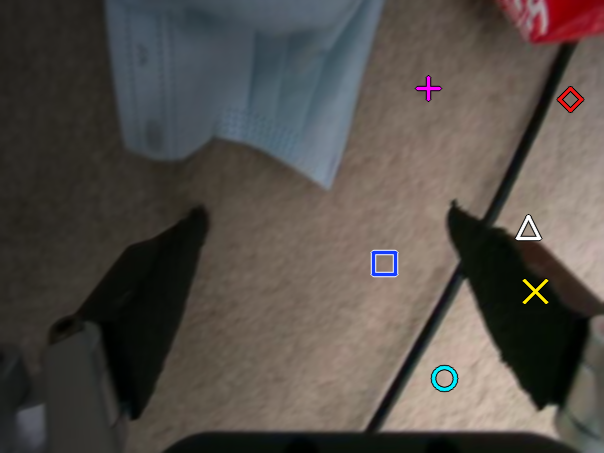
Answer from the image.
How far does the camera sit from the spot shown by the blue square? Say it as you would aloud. eighteen centimetres
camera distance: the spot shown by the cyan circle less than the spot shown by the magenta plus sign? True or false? false
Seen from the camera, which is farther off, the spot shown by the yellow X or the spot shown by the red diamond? the spot shown by the red diamond
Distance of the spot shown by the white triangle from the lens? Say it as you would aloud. twenty-one centimetres
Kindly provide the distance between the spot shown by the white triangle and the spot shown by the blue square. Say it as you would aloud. twelve centimetres
